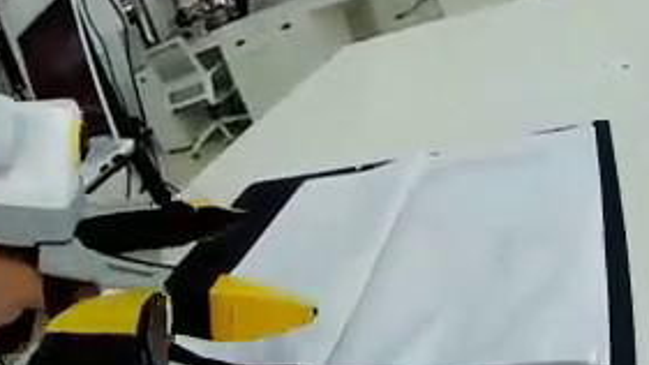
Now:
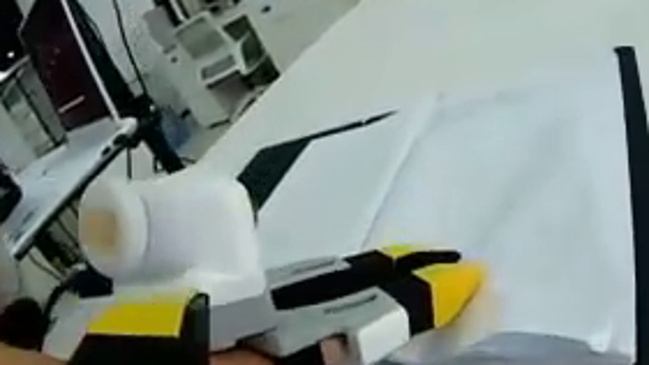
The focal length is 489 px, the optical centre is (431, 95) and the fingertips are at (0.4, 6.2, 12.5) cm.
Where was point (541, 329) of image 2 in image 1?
[535, 347]
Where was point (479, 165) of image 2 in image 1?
[472, 216]
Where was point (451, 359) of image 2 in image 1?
out of view
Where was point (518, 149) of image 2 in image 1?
[507, 204]
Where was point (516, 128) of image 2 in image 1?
[504, 186]
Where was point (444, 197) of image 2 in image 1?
[441, 242]
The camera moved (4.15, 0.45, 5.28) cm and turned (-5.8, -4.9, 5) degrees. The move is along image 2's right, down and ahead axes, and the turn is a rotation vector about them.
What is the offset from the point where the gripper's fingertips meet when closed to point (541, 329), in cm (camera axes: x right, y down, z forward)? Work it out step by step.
In image 1: (535, 347)
Lens distortion: too large to triangulate
Depth by eye: about 20.7 cm
Right of the camera: about 5.2 cm
Down from the camera: about 11.0 cm
From the fingertips = (right, down, depth) - fingertips = (5.2, 11.0, 20.7) - (0.4, 6.2, 12.5) = (4.8, 4.8, 8.2) cm
If I closed now, would that point be between the fingertips? no
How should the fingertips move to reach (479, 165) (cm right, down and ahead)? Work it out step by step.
In image 1: (472, 216)
Lens distortion: small
Without the rotation = (472, 216) rotated by (5.8, 4.9, -5) degrees = (522, 160)
Shift in x = 522 - 479 = 43 px
Pixels from centre = 522 - 431 = 91 px
Depth = (focal length * move right - pixels from centre * move ahead) / shift = (489 * 4.15 - 91 * 5.28) / 43 = (2029.35 - 480.48) / 43 = 1548.87 / 43 = 36.0 cm
Right of the camera = (x - centre x) * depth / focal length = (479 - 431) * 36.0 / 489 = 3.5 cm
Down from the camera = (y - centre y) * depth / focal length = (165 - 95) * 36.0 / 489 = 5.2 cm
From the fingertips = (right, down, depth) - fingertips = (3.5, 5.2, 36.0) - (0.4, 6.2, 12.5) = (3.1, -1.0, 23.5) cm
If I closed now, would that point be between the fingertips? no
